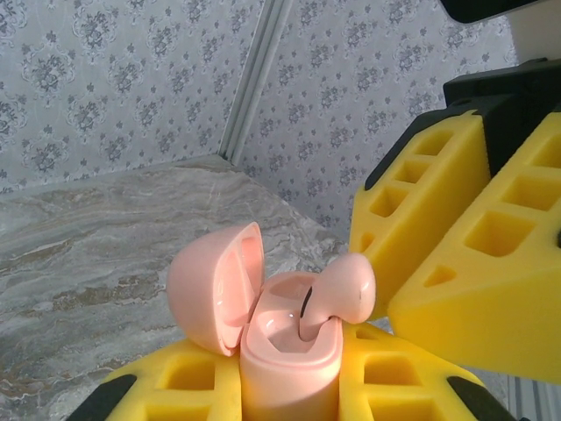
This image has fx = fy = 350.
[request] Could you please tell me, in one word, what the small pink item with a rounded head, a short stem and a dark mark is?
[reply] Earbud
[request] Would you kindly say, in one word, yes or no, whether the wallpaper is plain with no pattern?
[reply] No
[request] Order point x=447, y=380 and point x=217, y=73 by distance to the camera: which is closest?
[reply] point x=447, y=380
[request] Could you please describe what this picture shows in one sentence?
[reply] Yellow gripper fingers hold an open pink charging case and a matching earbud at its opening, above a marble-patterned surface with floral wallpaper behind.
